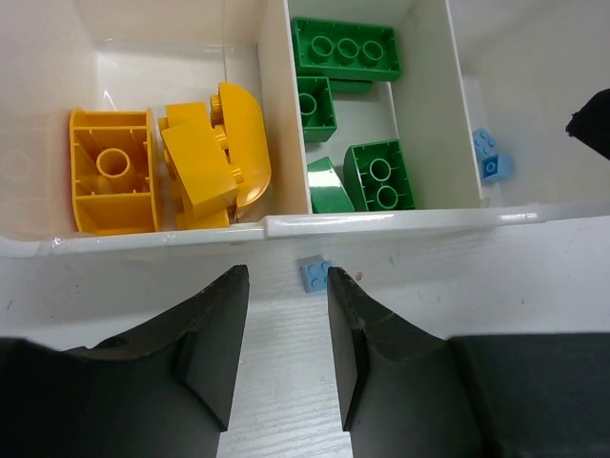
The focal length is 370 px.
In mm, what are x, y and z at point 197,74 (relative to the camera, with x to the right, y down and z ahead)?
(-63, -92, 214)

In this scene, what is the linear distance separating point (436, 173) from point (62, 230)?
0.18 meters

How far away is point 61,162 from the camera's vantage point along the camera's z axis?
0.501ft

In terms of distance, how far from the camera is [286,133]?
17.1 centimetres

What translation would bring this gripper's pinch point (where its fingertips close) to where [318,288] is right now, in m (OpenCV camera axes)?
(0.012, 0.014, 0.059)

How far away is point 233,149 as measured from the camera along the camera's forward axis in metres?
0.17

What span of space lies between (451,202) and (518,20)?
0.399 ft

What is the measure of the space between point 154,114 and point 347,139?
4.44 inches

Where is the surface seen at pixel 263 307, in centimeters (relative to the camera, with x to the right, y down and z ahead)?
(-2.4, 4.1, 20.7)

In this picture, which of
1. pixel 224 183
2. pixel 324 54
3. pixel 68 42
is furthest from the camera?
pixel 324 54

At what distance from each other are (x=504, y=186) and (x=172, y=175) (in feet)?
0.68

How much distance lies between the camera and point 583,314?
269 millimetres

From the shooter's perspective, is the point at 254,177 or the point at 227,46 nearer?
the point at 254,177

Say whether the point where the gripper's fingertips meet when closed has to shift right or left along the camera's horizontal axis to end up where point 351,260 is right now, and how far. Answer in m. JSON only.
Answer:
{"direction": "right", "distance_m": 0.032}

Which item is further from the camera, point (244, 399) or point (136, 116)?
point (244, 399)

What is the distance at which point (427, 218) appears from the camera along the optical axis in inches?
5.34

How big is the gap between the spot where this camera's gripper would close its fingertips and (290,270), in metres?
0.07

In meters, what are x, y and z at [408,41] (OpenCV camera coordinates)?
(0.059, -0.112, 0.216)

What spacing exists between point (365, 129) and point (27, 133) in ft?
0.57

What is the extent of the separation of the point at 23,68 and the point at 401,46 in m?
0.19

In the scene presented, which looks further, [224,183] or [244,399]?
[244,399]

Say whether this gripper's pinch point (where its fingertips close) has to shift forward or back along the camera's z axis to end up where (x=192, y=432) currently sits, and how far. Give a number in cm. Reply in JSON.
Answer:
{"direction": "back", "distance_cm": 7.4}

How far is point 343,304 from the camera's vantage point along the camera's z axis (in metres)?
0.10

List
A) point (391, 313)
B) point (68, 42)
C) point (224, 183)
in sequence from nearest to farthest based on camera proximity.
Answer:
point (391, 313), point (224, 183), point (68, 42)

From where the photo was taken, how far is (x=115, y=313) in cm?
18.6

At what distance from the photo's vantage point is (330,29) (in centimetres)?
21.3

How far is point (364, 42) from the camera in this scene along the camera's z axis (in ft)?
0.72
